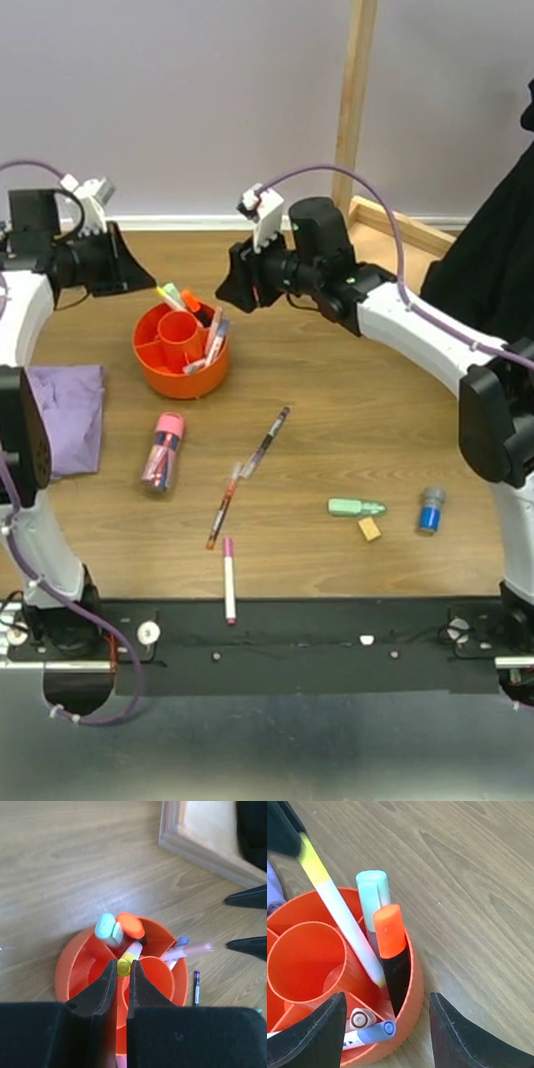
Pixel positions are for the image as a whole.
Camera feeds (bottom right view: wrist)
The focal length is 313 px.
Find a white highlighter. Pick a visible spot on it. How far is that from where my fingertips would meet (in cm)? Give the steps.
Where the fingertips would meet: at (386, 1000), depth ≈ 14.9 cm
White highlighter: at (342, 921), depth ≈ 21.4 cm
Forward = object depth − fingertip depth = 21.4 − 14.9 = 6.5 cm
Right of the fingertips ≈ -3.3 cm
Down from the fingertips ≈ -4.5 cm
Distance = √(forward² + right² + down²) = √(6.5² + (-3.3)² + (-4.5)²) = 8.6 cm
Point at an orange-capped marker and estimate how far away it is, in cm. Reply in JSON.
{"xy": [389, 930], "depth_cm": 21.9}
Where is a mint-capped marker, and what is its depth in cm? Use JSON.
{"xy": [373, 894], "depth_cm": 22.4}
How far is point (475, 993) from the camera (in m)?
0.309
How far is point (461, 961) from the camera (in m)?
0.323
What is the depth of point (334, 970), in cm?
31.3
